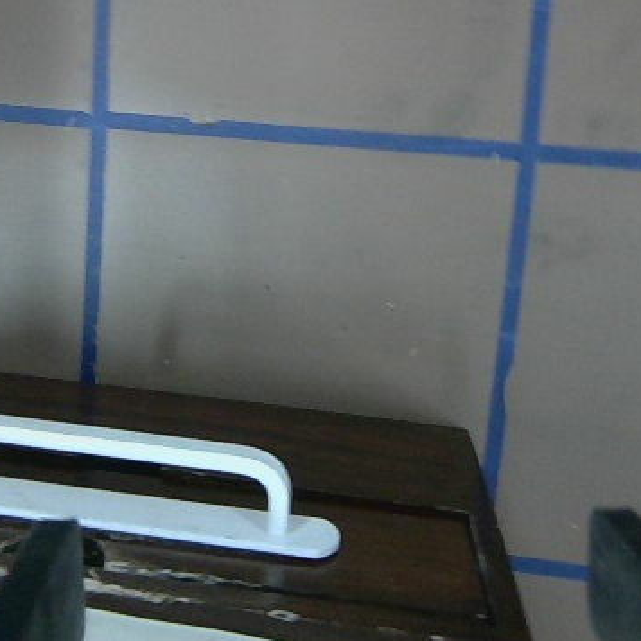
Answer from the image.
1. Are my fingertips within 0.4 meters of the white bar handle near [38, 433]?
Yes
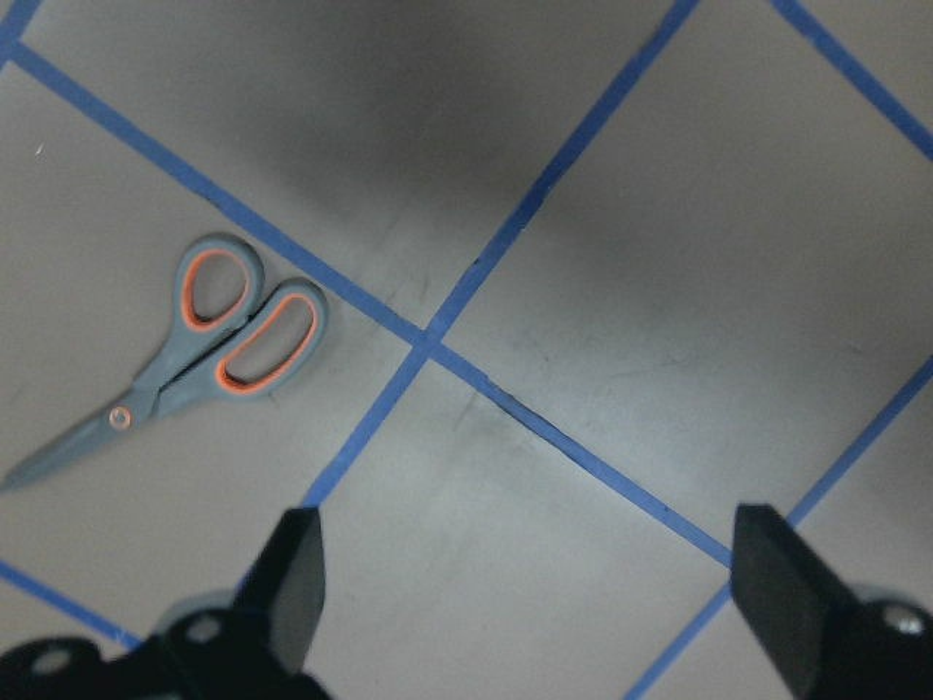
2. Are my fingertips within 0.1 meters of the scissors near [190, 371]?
No
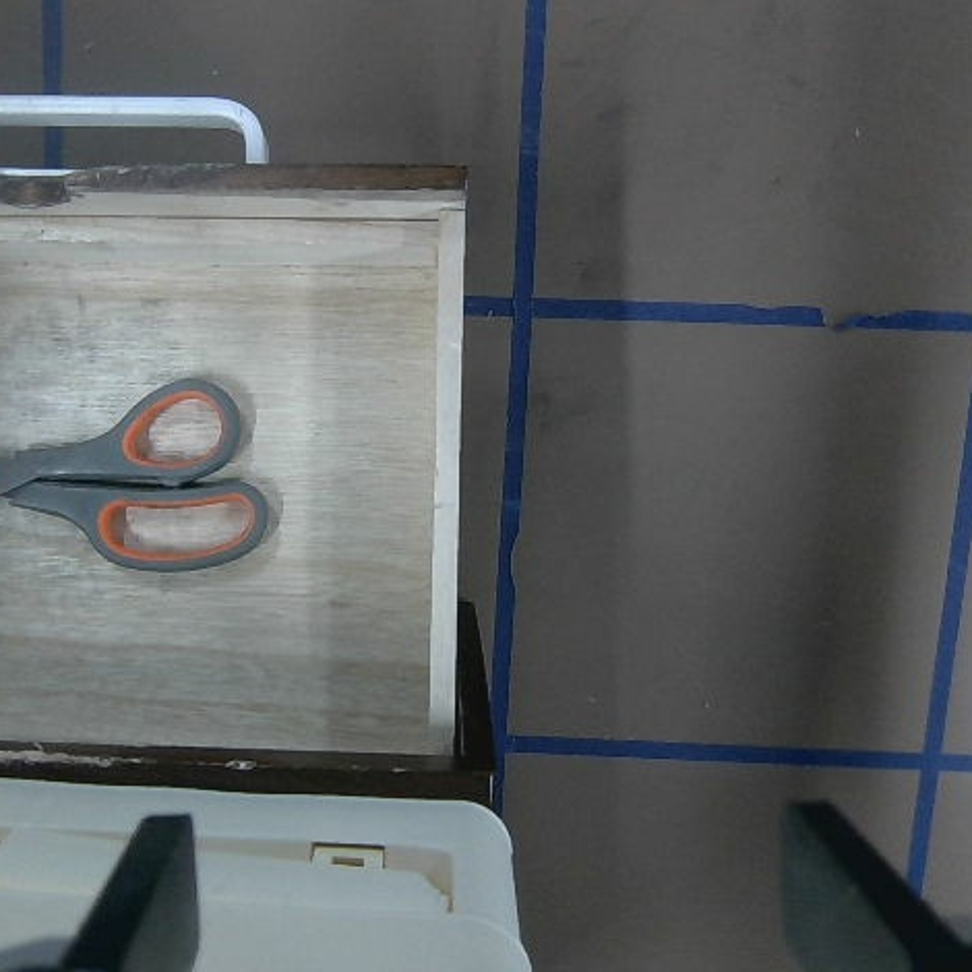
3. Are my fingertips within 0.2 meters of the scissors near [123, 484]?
No
